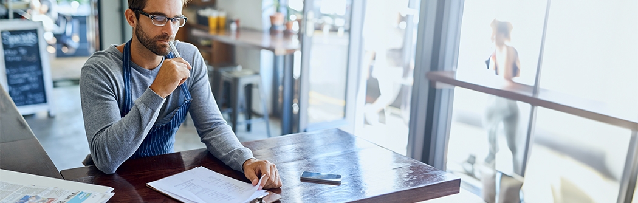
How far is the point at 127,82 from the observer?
60.6 inches

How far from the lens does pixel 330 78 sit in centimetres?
371

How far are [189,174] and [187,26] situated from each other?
4295mm

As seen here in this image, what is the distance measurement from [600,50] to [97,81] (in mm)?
2058

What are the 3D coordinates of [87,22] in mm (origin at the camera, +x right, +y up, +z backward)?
(-3787, 1285, -7941)

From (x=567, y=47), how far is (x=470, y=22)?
1.83 feet

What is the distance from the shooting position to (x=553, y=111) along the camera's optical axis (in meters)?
2.38

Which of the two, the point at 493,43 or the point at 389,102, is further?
the point at 389,102

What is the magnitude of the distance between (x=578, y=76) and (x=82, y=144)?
11.3 feet

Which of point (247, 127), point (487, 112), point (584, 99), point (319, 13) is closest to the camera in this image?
point (584, 99)

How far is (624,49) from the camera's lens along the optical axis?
2088 mm

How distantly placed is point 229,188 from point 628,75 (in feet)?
5.86

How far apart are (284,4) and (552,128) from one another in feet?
8.97

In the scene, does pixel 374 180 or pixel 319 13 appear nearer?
pixel 374 180

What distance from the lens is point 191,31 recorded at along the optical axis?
5.38 m

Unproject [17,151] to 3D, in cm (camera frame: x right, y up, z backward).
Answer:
(-96, -16, -155)

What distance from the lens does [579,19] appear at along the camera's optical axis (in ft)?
7.33

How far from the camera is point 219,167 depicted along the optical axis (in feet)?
4.88

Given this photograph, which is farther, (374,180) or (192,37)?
(192,37)

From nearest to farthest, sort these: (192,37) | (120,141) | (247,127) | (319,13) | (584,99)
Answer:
(120,141) < (584,99) < (319,13) < (247,127) < (192,37)

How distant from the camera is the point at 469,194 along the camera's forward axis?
292cm

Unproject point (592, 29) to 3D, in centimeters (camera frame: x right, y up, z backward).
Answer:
(123, 32, -219)

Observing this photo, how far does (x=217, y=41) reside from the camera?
4.90 metres
